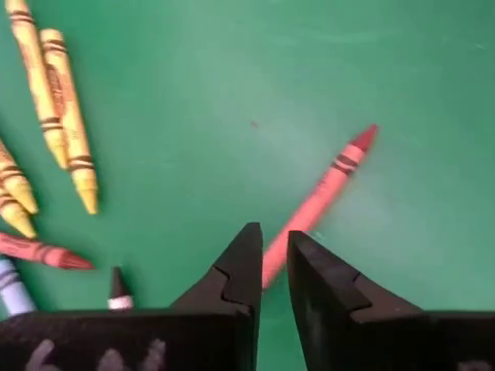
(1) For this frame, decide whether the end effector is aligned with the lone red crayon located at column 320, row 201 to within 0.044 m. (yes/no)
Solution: yes
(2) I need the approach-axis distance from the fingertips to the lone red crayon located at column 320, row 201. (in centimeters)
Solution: 3.3 cm
